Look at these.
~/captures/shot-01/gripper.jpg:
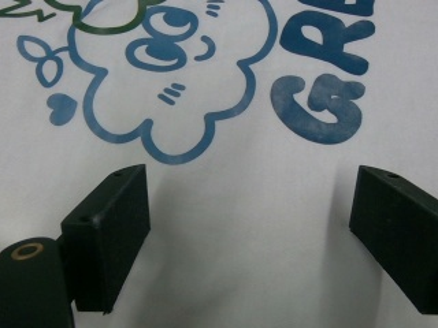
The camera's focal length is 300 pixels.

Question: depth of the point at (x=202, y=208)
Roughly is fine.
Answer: 13 cm

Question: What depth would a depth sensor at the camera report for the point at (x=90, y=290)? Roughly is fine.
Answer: 7 cm

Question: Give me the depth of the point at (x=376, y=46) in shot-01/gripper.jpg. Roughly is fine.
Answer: 16 cm

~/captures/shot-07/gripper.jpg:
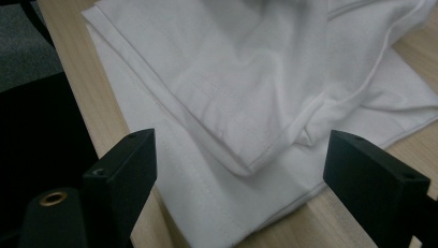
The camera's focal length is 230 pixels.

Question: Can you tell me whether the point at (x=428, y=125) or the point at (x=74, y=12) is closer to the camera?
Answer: the point at (x=428, y=125)

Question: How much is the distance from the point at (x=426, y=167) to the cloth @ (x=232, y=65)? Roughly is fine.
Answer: 12 cm

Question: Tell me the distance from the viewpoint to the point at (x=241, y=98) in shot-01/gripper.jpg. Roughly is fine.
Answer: 15 cm

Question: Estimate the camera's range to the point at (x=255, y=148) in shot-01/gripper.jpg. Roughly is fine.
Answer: 14 cm

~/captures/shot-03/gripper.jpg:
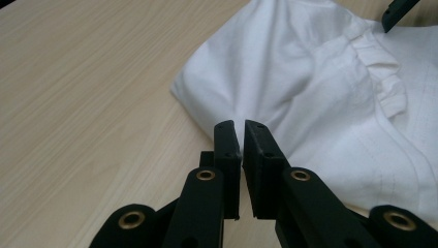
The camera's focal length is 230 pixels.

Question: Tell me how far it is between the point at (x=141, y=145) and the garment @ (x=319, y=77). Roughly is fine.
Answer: 15 cm

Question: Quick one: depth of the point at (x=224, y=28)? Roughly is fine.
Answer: 19 cm

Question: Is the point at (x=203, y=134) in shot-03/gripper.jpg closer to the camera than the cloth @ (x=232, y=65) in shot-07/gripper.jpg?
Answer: no

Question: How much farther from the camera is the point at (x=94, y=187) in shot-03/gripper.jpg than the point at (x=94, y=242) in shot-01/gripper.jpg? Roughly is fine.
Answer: 11 cm

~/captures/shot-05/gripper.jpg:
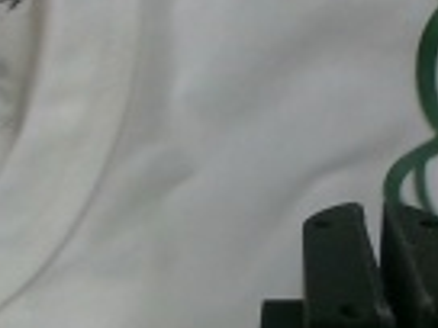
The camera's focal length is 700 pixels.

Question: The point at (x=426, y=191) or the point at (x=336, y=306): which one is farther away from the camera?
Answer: the point at (x=426, y=191)

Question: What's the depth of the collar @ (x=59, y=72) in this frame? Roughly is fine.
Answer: 14 cm

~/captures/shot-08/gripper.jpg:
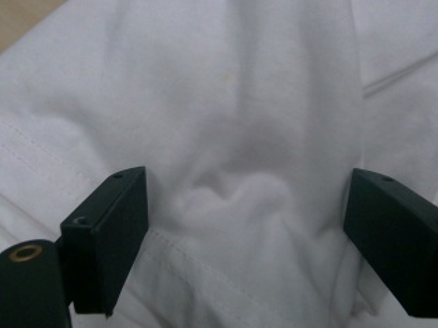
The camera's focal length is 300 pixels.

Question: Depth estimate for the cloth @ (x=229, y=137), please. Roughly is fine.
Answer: 9 cm

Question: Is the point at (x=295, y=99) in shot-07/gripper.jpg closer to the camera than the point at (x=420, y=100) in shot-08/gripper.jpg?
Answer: no

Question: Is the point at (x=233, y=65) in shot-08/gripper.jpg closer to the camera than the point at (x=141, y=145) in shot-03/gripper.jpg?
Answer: yes

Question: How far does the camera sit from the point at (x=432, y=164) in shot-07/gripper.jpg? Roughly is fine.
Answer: 12 cm

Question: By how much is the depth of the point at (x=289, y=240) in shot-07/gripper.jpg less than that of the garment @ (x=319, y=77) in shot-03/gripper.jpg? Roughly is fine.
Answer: 5 cm

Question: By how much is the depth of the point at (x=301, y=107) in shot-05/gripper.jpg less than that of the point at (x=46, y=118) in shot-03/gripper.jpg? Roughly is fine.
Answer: 8 cm

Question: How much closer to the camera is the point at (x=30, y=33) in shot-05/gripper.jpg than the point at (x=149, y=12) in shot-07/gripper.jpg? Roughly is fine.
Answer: 3 cm

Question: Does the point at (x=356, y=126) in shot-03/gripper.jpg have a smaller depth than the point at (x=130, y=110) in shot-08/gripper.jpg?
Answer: no

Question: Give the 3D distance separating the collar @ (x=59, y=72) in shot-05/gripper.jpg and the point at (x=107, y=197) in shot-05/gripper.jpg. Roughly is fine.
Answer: 3 cm

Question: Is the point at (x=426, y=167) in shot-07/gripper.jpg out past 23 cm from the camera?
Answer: no

